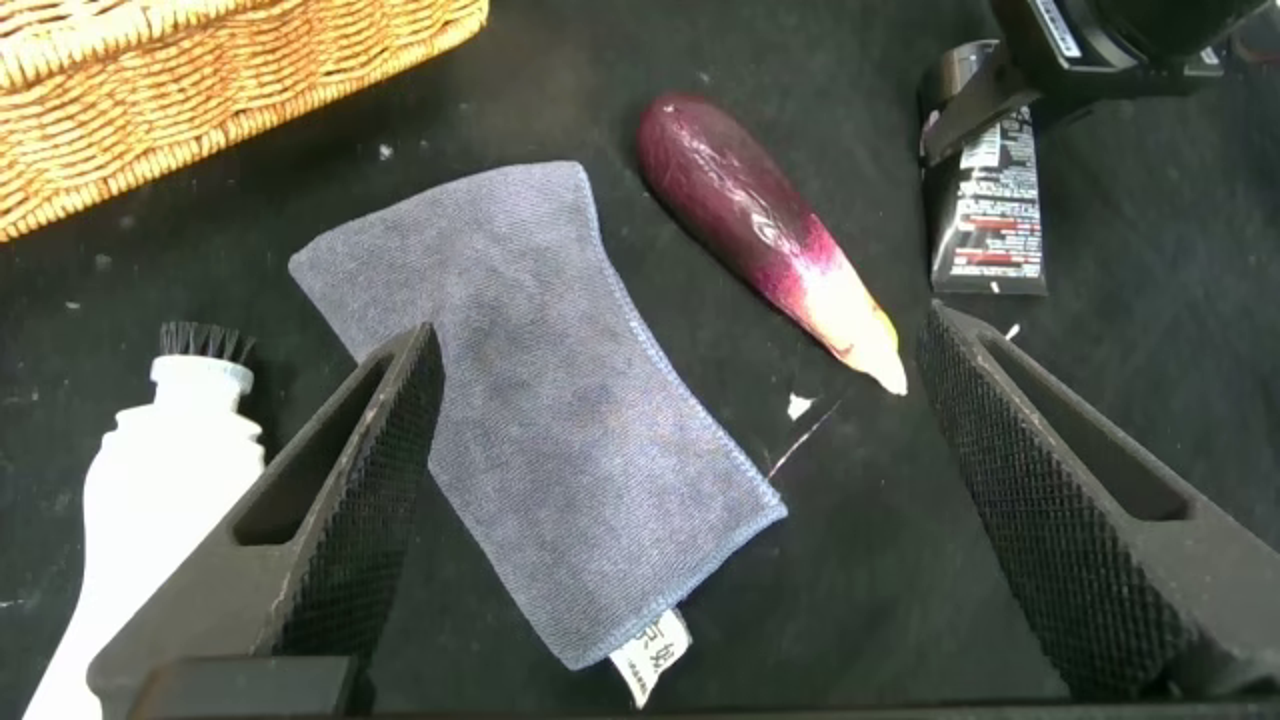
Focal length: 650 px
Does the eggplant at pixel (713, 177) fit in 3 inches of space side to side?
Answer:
yes
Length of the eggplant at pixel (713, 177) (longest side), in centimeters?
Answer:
16.3 centimeters
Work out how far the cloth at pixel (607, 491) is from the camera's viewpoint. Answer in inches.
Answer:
8.8 inches
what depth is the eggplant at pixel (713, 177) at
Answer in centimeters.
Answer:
26.8 centimeters
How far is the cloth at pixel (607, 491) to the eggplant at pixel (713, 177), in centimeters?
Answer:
13.6 centimeters
